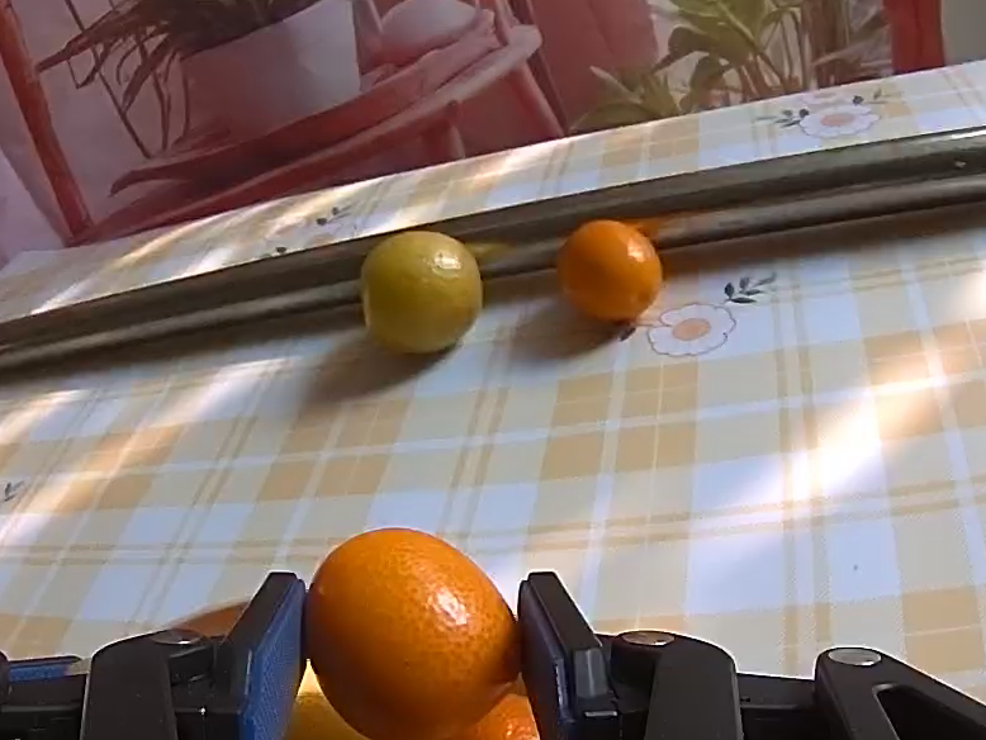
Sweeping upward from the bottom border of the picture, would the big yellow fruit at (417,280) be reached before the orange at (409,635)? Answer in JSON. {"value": "no"}
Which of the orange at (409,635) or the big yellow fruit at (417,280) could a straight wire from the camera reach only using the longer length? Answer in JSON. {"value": "the big yellow fruit"}
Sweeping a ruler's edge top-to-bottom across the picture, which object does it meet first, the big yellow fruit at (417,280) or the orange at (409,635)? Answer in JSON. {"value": "the big yellow fruit"}
